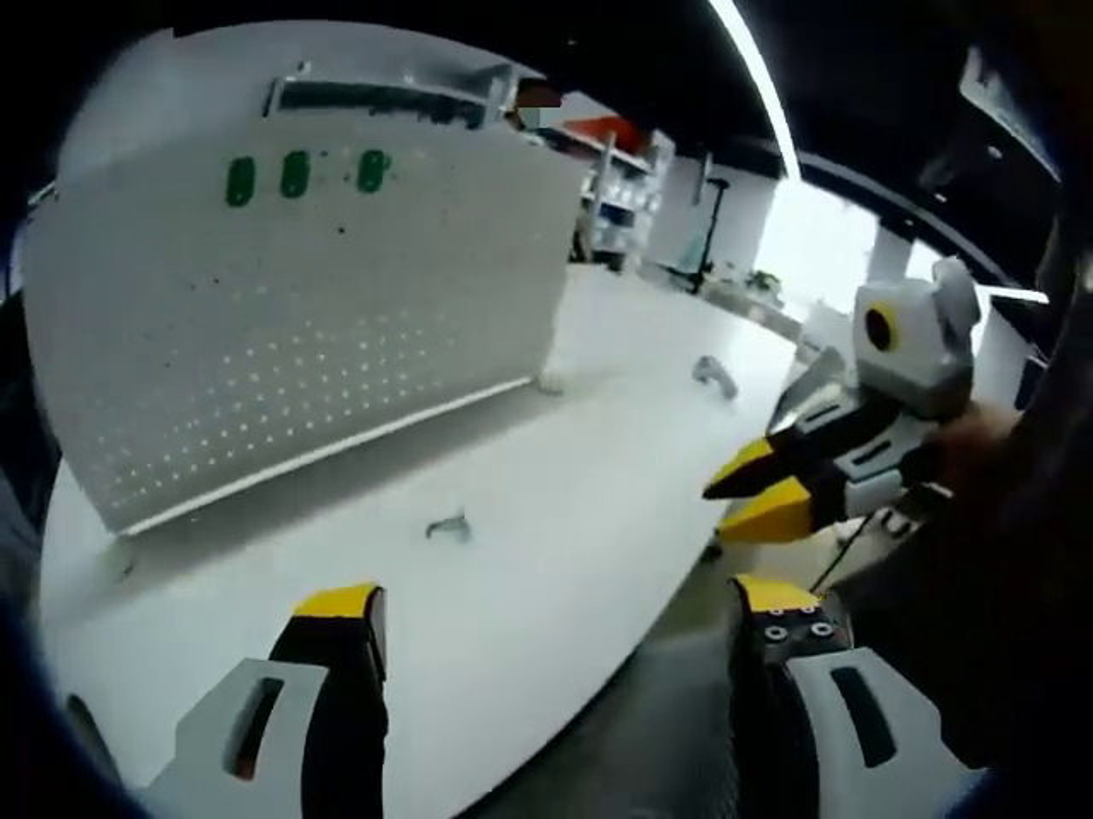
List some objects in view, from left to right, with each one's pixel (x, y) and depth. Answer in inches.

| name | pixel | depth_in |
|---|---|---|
| gray metal hook | [458, 526] | 13.5 |
| gray metal hook | [707, 369] | 30.0 |
| green plant | [759, 280] | 125.6 |

